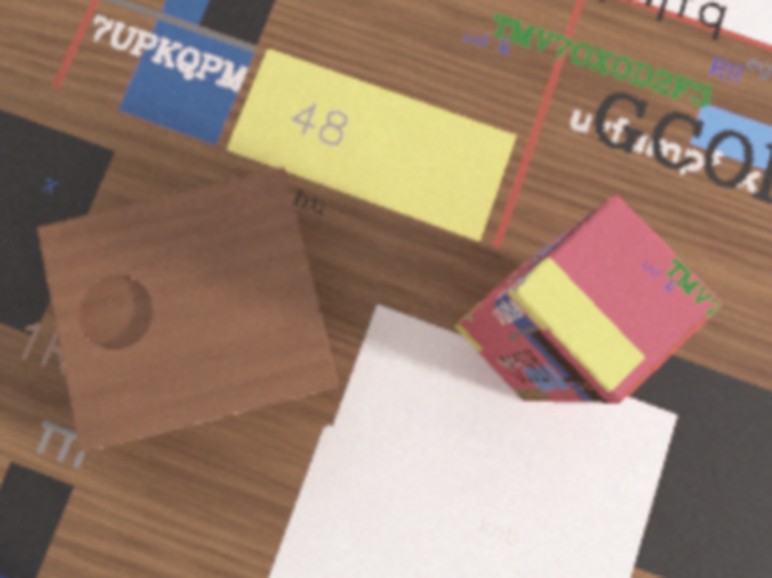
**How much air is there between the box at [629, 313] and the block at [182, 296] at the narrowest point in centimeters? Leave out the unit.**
5.0

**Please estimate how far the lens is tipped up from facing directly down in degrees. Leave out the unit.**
7

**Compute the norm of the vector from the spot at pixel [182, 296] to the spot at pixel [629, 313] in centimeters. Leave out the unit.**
15.6

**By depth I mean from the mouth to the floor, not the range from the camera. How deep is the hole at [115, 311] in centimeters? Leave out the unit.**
0.4

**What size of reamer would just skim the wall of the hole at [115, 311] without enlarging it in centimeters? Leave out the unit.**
2.7

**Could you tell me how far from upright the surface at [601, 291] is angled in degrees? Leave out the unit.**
90

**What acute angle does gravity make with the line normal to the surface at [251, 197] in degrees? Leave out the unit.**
0

